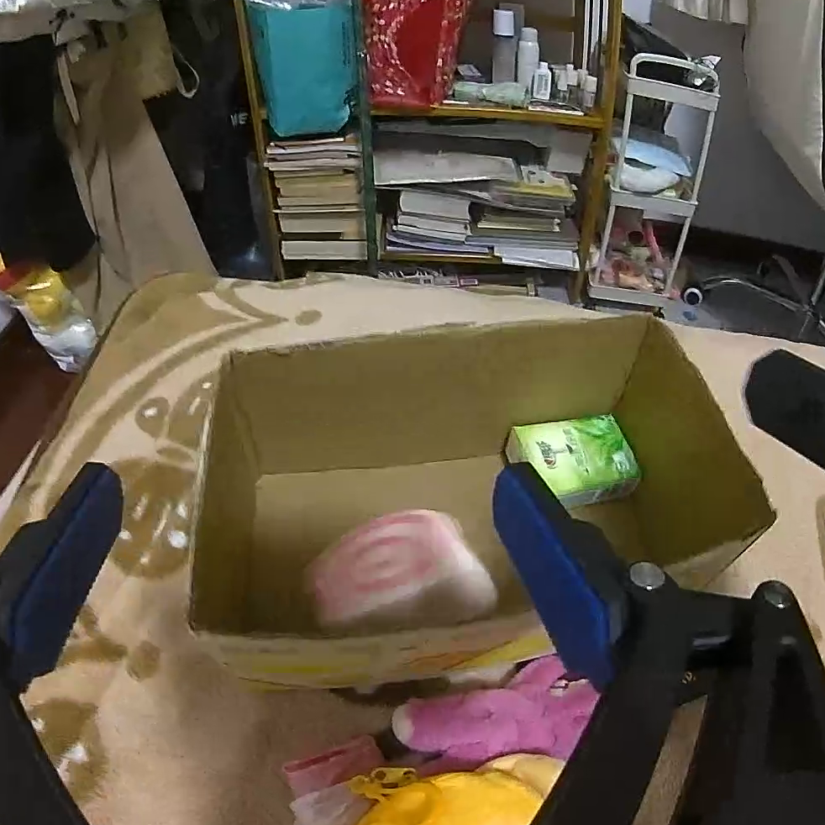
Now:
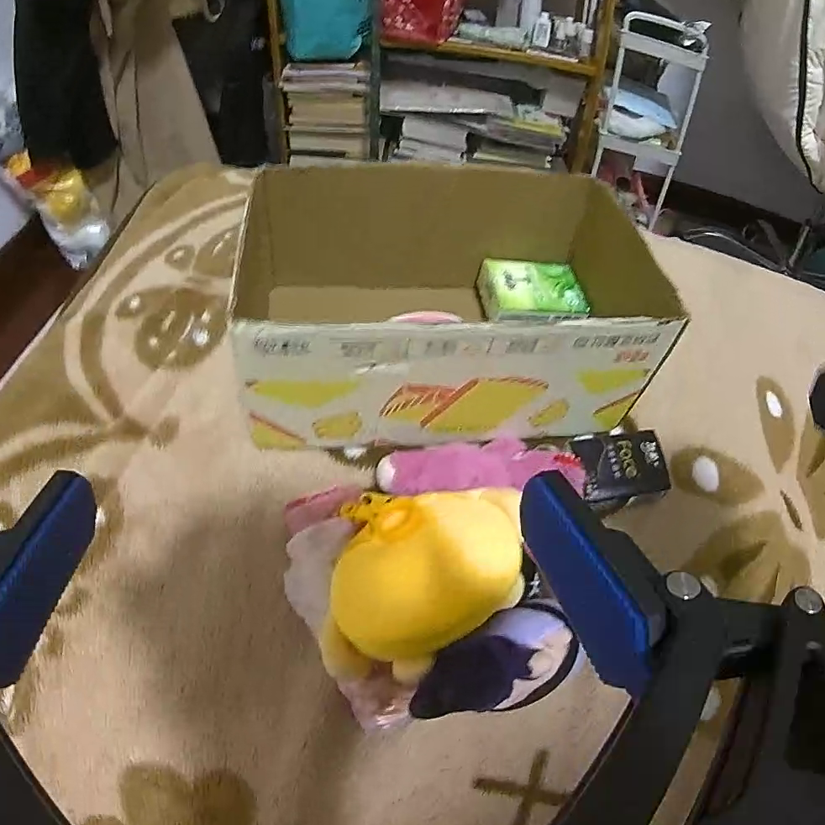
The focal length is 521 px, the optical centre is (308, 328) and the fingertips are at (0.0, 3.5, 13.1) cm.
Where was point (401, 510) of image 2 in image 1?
[419, 792]
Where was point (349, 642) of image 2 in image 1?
out of view
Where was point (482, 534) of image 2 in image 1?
out of view
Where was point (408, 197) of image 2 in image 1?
[414, 366]
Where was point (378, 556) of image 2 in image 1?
out of view
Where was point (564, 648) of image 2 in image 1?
out of view
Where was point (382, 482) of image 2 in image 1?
[398, 736]
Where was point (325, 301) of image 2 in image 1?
[323, 487]
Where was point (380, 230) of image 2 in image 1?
[383, 408]
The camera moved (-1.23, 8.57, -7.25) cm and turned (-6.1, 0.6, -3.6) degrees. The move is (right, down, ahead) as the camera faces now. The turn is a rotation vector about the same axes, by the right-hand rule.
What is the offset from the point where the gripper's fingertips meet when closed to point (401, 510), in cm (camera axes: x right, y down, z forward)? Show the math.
Same point in image 1: (419, 792)
Lens distortion: too large to triangulate
Depth by eye ≈ 23.0 cm
Right of the camera ≈ 4.3 cm
Down from the camera ≈ 8.5 cm
From the fingertips = (right, down, depth) - fingertips = (4.3, 8.5, 23.0) - (0.0, 3.5, 13.1) = (4.3, 5.0, 9.9) cm
Between the fingers? no
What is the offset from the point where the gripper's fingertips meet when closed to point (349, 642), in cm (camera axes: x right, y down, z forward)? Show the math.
Same point in image 1: out of view, so can't triangulate
Depth by eye ≈ 19.3 cm
Right of the camera ≈ 1.7 cm
Down from the camera ≈ 13.4 cm
From the fingertips = (right, down, depth) - fingertips = (1.7, 13.4, 19.3) - (0.0, 3.5, 13.1) = (1.7, 9.9, 6.2) cm
Between the fingers? no
